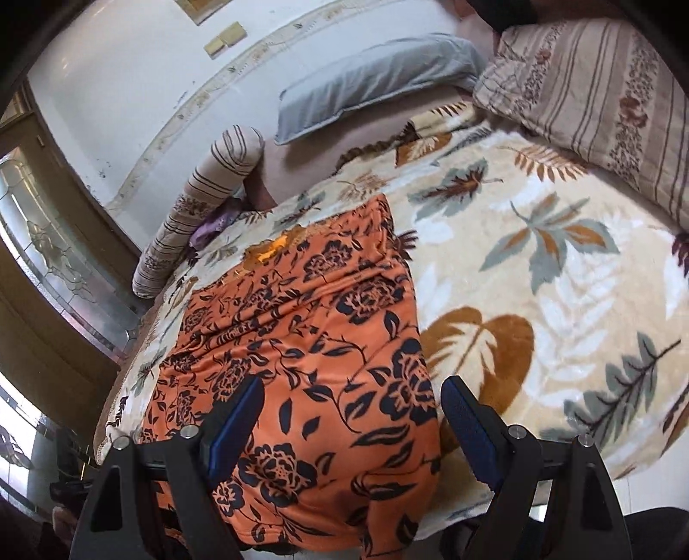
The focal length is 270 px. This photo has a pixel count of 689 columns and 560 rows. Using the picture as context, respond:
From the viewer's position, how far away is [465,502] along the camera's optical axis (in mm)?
121

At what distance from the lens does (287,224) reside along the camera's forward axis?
58.6cm

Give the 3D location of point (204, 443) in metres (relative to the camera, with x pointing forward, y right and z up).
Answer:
(0.065, -0.045, -0.043)

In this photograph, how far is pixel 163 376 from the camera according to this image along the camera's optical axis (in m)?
0.39

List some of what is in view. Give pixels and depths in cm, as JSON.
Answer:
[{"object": "grey pillow", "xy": [370, 81], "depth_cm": 46.7}, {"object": "striped bolster", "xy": [194, 206], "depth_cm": 64.0}, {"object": "blanket", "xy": [538, 266], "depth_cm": 19.8}]

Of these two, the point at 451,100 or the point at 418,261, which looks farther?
the point at 451,100

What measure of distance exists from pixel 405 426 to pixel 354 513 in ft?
0.24

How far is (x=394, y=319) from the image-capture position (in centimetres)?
23.2

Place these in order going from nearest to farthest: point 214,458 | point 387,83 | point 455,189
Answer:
point 214,458 < point 455,189 < point 387,83

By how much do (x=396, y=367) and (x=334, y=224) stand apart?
1.013 feet

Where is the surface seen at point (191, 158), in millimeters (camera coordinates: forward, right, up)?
(880, -692, 636)

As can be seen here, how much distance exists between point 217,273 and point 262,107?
2.237ft

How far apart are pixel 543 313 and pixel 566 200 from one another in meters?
0.18

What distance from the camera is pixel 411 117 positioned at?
21.08 inches

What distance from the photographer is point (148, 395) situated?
400 mm

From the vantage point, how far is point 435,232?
0.31m

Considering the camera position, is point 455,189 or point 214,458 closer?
point 214,458

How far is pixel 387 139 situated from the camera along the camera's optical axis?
1.850ft
